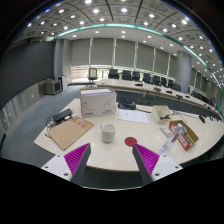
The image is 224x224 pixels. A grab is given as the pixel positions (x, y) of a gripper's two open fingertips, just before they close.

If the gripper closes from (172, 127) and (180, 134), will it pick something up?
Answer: No

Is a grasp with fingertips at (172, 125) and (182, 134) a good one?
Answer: Yes

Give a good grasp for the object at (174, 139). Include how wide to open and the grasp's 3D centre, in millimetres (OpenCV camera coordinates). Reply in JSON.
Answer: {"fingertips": [[173, 126], [181, 133]], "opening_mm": 68, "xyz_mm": [369, 103, 384]}

